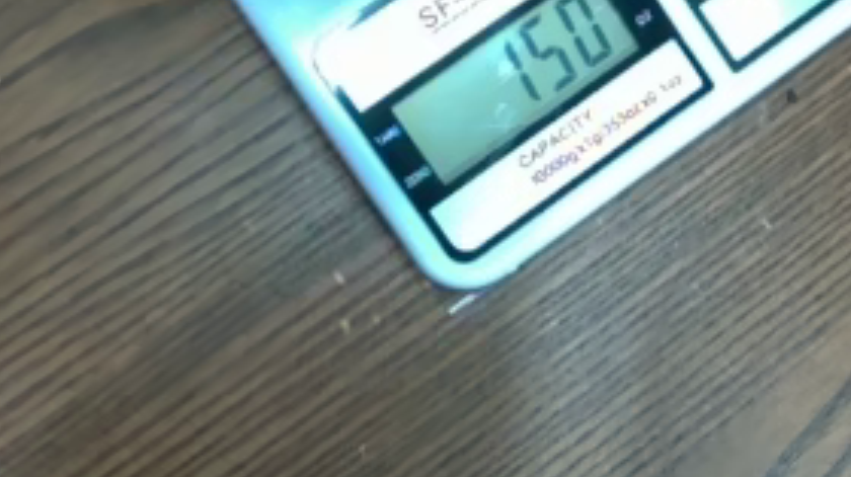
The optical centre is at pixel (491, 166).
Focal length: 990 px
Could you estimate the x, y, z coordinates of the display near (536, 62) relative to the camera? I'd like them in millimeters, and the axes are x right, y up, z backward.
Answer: (10, 22, -209)
